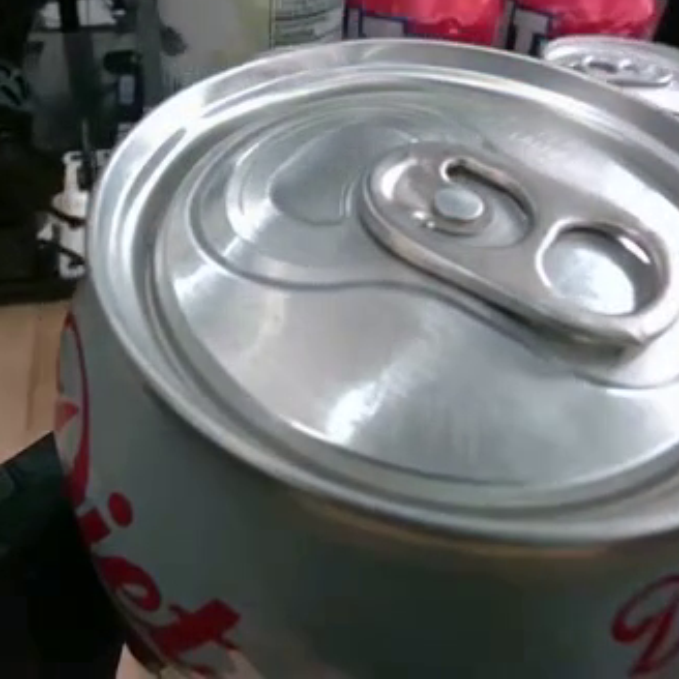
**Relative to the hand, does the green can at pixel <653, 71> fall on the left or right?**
Confirmed: right.

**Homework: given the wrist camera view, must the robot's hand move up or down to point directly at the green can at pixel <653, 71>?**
Up.

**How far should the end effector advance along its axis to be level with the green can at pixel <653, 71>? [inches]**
Roughly 3.7 in.

